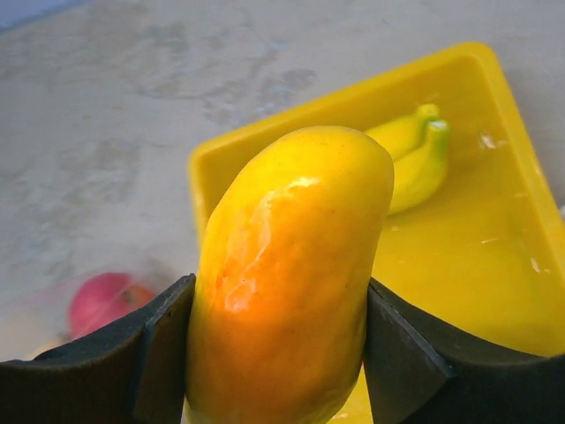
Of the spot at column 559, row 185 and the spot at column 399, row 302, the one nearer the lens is the spot at column 399, row 302.
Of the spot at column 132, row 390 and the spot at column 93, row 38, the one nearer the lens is the spot at column 132, row 390.
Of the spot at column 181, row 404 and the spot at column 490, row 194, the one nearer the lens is the spot at column 181, row 404.
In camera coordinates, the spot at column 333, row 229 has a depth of 11.3 cm.
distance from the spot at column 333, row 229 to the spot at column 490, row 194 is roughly 23.2 cm
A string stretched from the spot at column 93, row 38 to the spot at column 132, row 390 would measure 55.8 cm.
